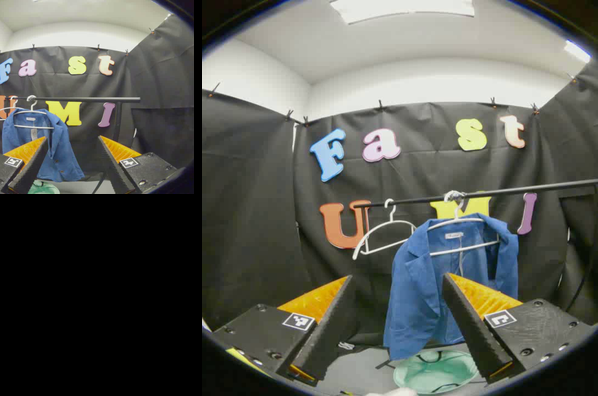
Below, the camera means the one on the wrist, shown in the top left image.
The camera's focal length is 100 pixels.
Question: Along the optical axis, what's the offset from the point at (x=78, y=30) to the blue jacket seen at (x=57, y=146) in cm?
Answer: -80.2

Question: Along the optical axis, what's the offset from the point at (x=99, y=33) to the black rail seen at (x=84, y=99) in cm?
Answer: -90.8

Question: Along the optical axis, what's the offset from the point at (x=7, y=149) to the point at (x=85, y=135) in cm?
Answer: 66.4

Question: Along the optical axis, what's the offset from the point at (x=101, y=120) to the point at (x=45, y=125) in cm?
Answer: -55.7

